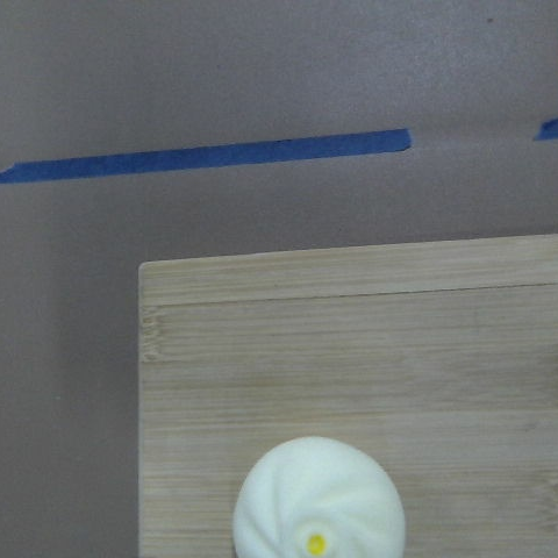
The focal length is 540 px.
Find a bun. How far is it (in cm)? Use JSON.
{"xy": [317, 496], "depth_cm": 17.7}
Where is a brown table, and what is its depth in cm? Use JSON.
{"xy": [42, 349], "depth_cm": 24.3}
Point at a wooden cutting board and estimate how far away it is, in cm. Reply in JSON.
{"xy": [390, 349], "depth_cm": 20.9}
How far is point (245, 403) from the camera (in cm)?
21.4
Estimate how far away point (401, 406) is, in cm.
20.6
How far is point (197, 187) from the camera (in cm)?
24.4
